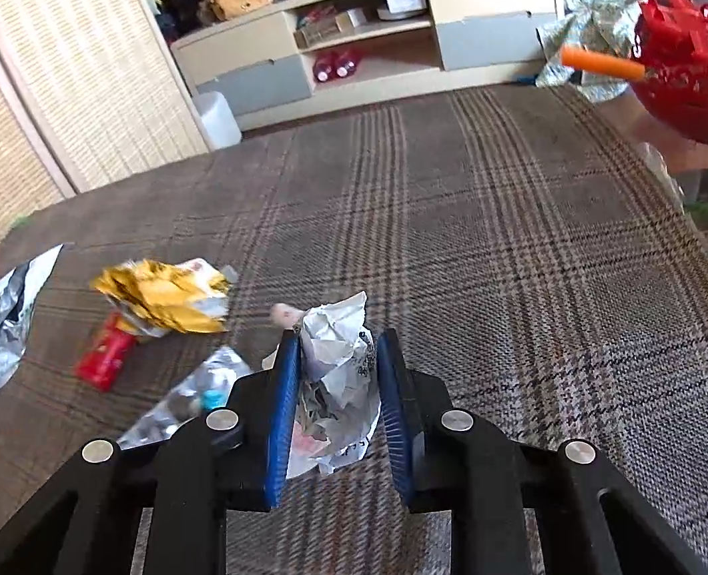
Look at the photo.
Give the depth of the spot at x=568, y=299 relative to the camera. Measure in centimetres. ~23.4 cm.
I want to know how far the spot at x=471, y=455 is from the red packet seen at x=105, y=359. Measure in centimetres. ~29.1 cm.
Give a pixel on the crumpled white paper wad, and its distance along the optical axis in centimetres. x=339, y=379, 12.5 cm
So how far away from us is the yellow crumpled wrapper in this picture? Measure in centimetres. ~26.5 cm.
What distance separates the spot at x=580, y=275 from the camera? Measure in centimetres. ~24.2 cm.
